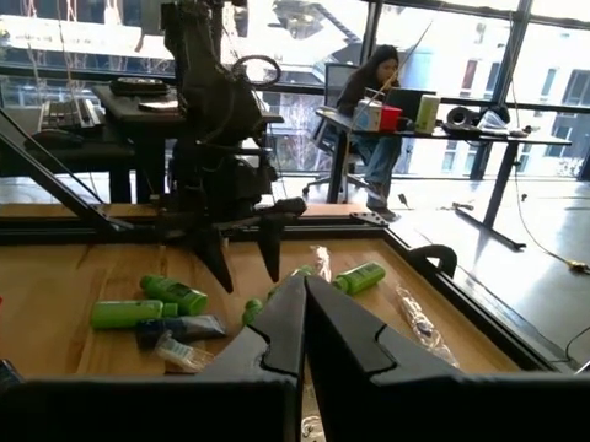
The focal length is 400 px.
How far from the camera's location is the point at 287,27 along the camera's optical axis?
3.36m

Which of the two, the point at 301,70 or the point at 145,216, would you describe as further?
the point at 301,70

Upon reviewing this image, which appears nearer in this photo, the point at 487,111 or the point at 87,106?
the point at 87,106

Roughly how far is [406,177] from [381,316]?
3.63m

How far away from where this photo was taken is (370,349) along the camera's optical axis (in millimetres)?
66

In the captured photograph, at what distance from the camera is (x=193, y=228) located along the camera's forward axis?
0.45 m

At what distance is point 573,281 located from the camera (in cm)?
262.1

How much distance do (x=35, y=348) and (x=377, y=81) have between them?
2892 mm

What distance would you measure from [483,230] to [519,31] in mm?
2000

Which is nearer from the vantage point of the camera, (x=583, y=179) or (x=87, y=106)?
(x=87, y=106)

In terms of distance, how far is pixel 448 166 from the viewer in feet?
13.38

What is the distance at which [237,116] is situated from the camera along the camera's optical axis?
1.431 feet

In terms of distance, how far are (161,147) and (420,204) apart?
3.02 metres

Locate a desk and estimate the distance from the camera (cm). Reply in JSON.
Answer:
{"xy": [494, 131], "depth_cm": 273.7}

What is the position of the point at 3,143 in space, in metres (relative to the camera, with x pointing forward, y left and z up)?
(0.551, 0.427, 0.114)

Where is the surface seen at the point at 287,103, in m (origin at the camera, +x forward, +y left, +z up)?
(3.553, 0.076, 1.050)

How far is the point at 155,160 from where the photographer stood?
3.316 feet

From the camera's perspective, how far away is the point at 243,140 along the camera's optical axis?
448mm
